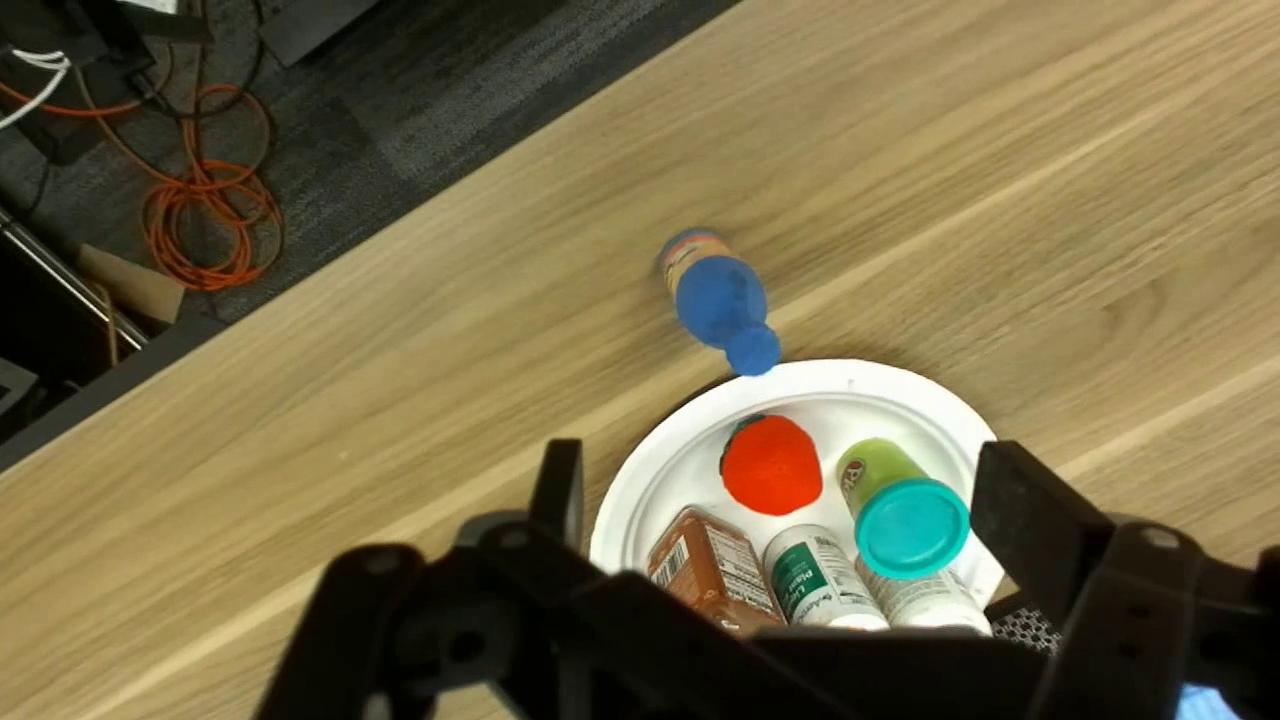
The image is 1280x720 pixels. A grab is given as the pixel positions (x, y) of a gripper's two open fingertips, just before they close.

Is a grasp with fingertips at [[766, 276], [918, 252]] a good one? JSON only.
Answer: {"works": false, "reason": "finger_hits_object"}

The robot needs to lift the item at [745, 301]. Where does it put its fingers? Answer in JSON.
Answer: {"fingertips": [[670, 344], [777, 277]]}

